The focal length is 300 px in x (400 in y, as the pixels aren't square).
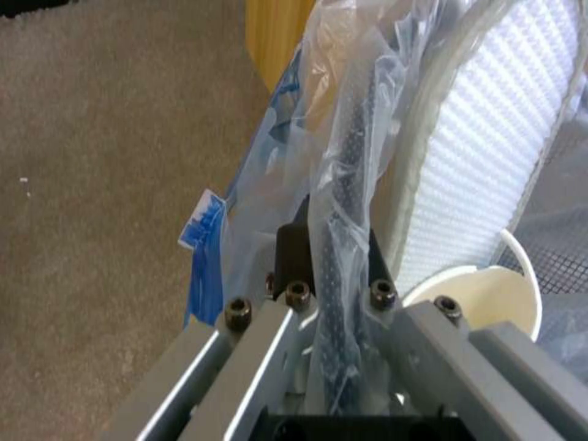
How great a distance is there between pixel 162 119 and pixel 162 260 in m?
0.23

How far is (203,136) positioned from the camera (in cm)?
59.9

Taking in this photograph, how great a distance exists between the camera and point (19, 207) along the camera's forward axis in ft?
1.63

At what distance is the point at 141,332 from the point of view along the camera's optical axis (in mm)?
460

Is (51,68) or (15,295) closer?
(15,295)

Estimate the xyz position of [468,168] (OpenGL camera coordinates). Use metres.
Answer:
(0.091, 0.021, -0.153)

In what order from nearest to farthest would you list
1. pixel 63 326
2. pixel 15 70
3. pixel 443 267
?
1. pixel 443 267
2. pixel 63 326
3. pixel 15 70

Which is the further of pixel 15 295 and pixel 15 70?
pixel 15 70

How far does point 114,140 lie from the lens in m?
0.57

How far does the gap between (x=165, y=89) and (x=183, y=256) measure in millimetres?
289

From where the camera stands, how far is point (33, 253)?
476 millimetres

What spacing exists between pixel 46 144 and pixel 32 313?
238mm

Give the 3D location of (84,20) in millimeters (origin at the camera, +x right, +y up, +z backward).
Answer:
(-463, 337, -658)

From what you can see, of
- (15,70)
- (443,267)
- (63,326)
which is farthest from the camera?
(15,70)

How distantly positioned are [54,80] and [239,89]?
1.196 ft

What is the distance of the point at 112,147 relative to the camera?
1.840 ft

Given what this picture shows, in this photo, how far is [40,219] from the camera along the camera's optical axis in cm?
49.5

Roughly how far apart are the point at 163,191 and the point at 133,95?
18.8 centimetres

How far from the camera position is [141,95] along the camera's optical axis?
0.61 m

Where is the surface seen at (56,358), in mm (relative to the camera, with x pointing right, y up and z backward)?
(-347, -150, -433)

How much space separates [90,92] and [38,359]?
38.6cm

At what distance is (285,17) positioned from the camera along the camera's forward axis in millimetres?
501

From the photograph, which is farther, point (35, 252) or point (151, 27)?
point (151, 27)
